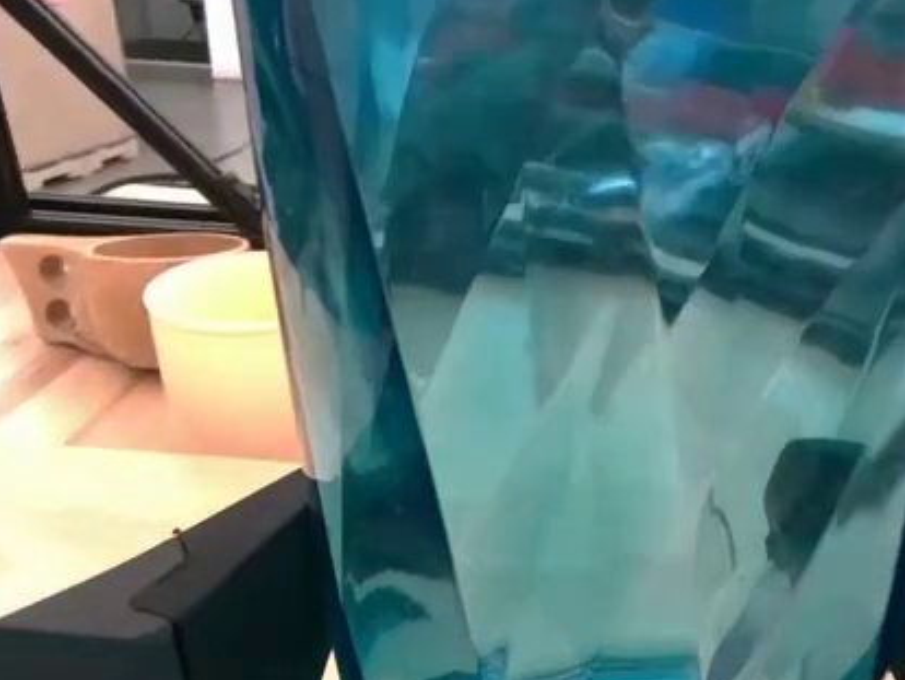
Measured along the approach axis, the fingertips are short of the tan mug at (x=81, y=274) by 29cm.
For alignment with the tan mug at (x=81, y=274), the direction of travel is left.
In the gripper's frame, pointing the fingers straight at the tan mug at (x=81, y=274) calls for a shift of 26cm to the left and 4cm down.
